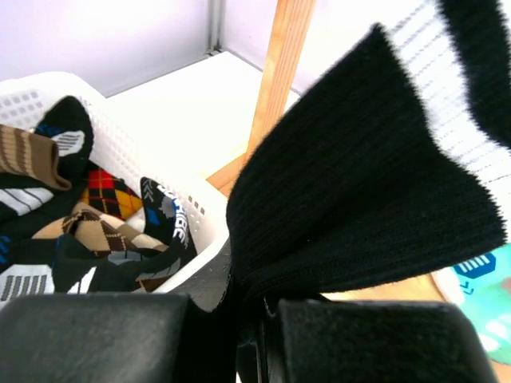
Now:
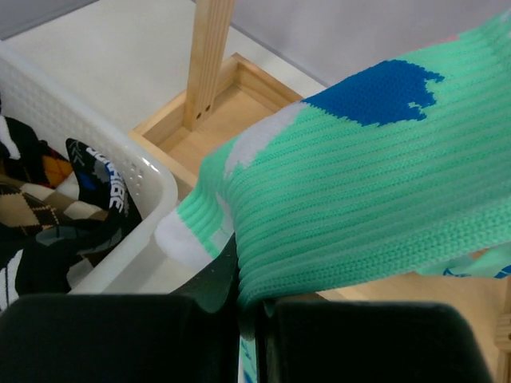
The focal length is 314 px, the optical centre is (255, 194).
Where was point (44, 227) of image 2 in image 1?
[113, 252]
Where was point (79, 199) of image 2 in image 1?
[144, 232]
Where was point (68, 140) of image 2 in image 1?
[142, 178]
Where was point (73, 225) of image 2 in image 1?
[138, 251]
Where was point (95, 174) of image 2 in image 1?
[161, 209]
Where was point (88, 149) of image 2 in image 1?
[158, 186]
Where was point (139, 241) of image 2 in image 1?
[195, 271]
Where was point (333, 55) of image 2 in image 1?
hidden
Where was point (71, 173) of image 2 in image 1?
[140, 209]
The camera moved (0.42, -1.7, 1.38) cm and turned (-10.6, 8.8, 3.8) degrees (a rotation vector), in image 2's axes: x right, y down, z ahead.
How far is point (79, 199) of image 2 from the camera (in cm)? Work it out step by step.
In image 1: (144, 232)
Lens distortion: small
Corrected for the turn = (144, 232) rotated by (10.6, -8.8, -3.8) degrees = (88, 184)
Shift in y = 184 - 199 = -15 px
Pixels from centre = 184 - 194 = -10 px
Depth = (focal length * move down - pixels from centre * move ahead) / shift = (314 * (-1.7) - (-10) * 1.38) / (-15) = (-533.8 - (-13.8)) / (-15) = -520 / (-15) = 34.7 cm
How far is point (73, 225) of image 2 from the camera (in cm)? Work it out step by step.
In image 1: (138, 251)
Lens distortion: small
Corrected for the turn = (138, 251) rotated by (10.6, -8.8, -3.8) degrees = (85, 204)
Shift in y = 204 - 225 = -21 px
Pixels from centre = 204 - 194 = 10 px
Depth = (focal length * move down - pixels from centre * move ahead) / shift = (314 * (-1.7) - 10 * 1.38) / (-21) = (-533.8 - 13.8) / (-21) = -547.6 / (-21) = 26.1 cm
